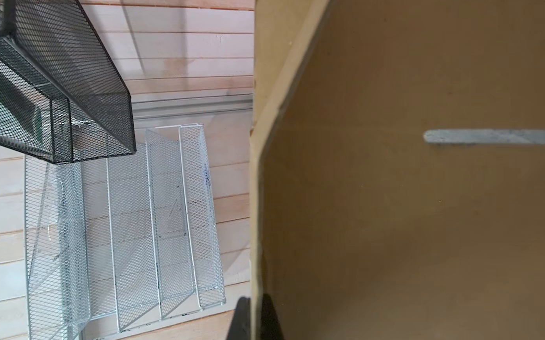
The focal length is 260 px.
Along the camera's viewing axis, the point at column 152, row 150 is 57 cm out.
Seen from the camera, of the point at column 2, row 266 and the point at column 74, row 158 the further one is the point at column 2, row 266.
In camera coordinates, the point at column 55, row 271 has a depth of 45 cm.
